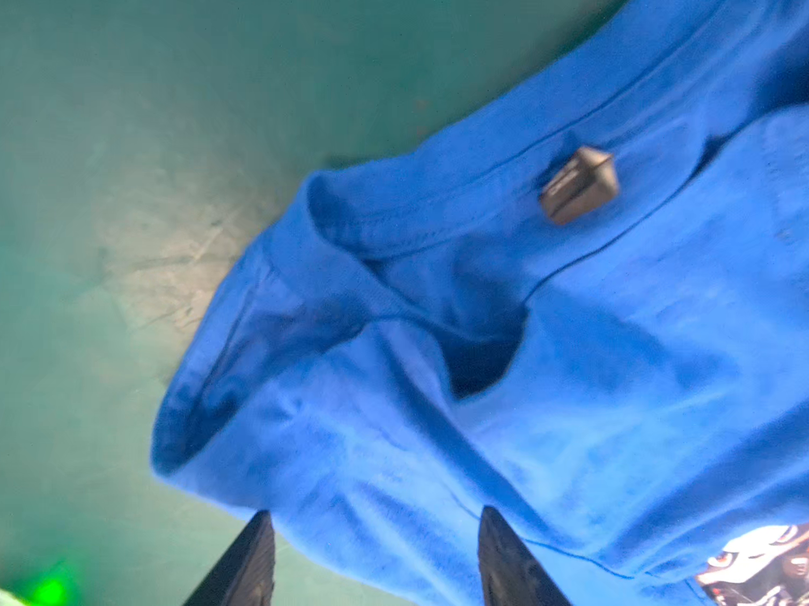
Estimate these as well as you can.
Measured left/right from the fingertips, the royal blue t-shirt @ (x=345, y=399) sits 0.9 cm left.
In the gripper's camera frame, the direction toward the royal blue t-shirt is up.
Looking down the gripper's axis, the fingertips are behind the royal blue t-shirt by 2.3 cm.
